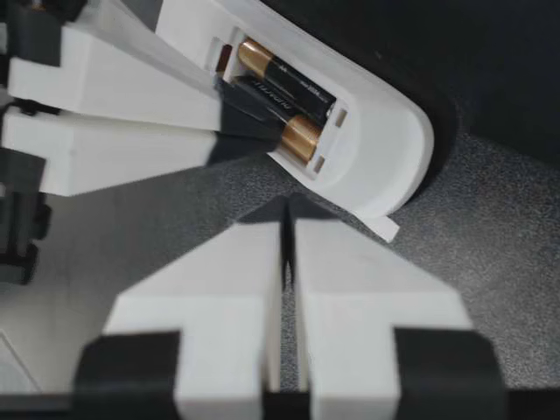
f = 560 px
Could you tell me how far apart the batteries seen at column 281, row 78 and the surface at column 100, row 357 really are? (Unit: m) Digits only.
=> 0.168
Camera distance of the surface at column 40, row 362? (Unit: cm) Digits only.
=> 44.1
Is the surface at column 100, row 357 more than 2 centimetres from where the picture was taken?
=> Yes.
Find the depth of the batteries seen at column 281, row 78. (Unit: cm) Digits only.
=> 21.2
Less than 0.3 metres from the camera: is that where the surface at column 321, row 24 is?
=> Yes.
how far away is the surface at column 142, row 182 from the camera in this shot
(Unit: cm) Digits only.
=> 31.8
